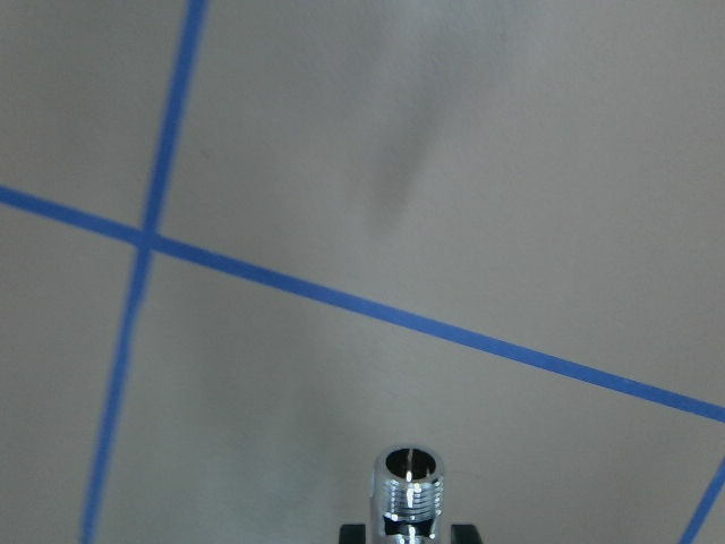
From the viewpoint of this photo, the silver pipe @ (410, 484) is 0.15 m away.
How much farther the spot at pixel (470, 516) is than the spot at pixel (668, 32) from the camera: 0.08 m.
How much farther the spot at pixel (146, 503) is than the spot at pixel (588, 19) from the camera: 0.07 m.
